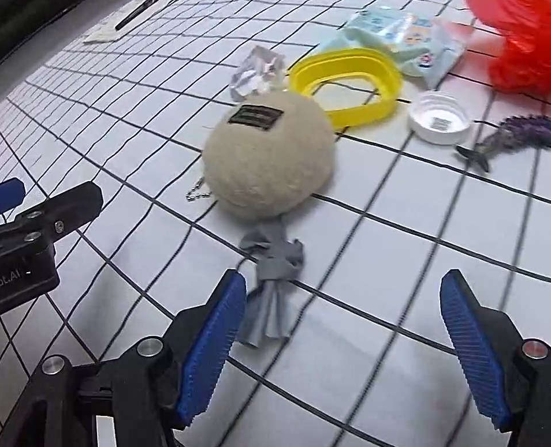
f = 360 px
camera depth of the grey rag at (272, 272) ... 0.142 m
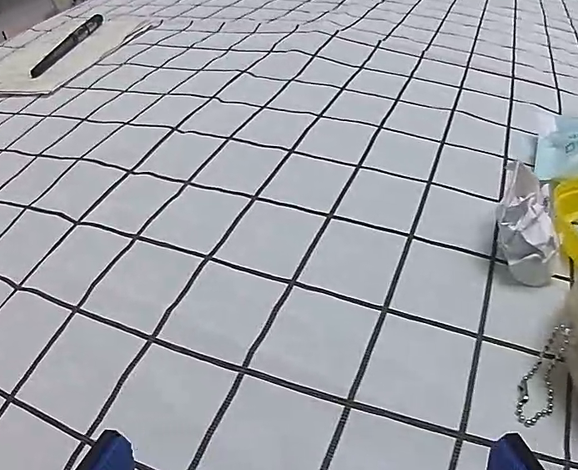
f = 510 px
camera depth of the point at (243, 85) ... 0.354 m
